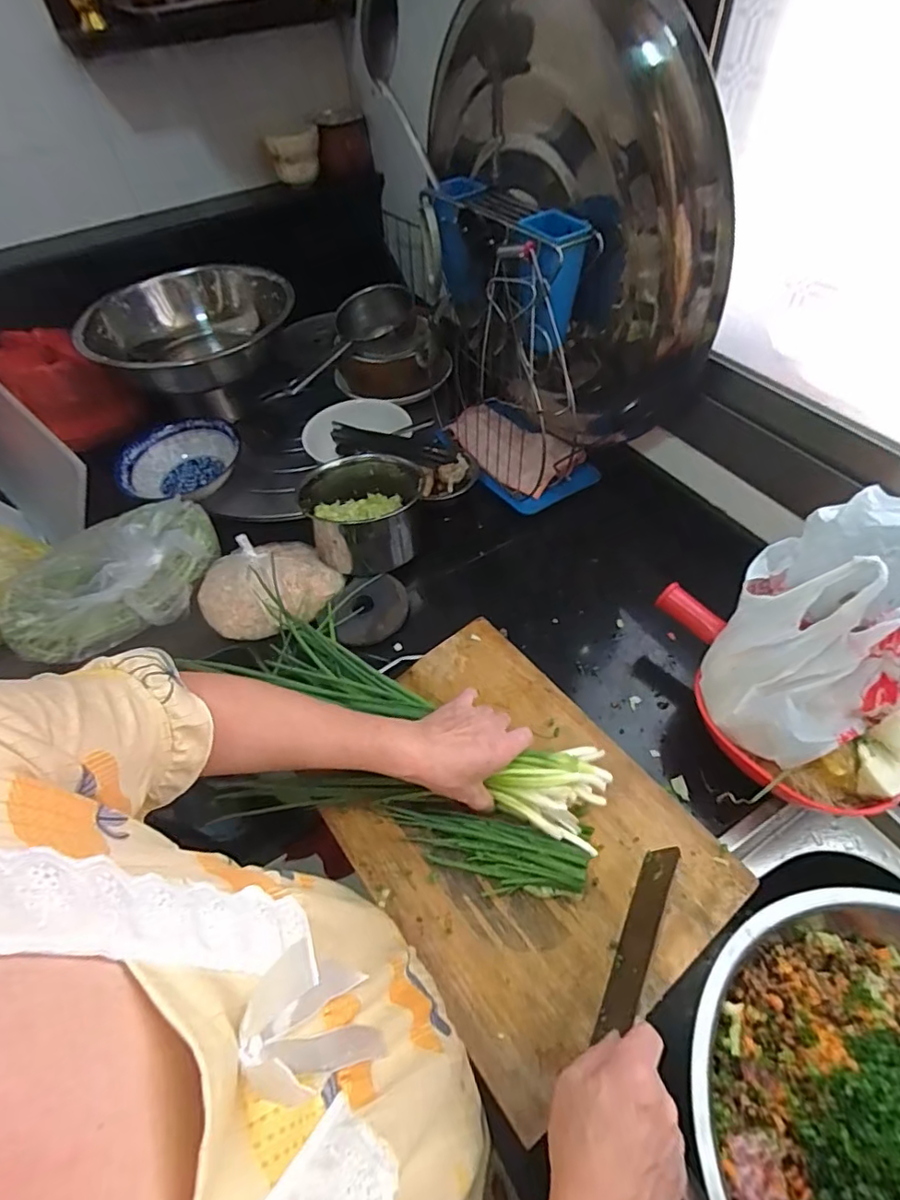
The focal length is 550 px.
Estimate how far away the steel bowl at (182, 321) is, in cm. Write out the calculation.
Opposite edges: (76, 349), (296, 298)
Real span ≈ 37.1 cm
Span in the image = √((296 - 76)² + (349 - 298)²) = 226 px
Distance from the camera = focal length · real span / span in the image = 550 · 37.1 / 226 = 90.3 cm
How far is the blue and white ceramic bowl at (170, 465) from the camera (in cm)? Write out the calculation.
Opposite edges: (117, 461), (238, 457)
Real span ≈ 19.7 cm
Span in the image = √((238 - 117)² + (461 - 457)²) = 121 px
Distance from the camera = focal length · real span / span in the image = 550 · 19.7 / 121 = 89.5 cm
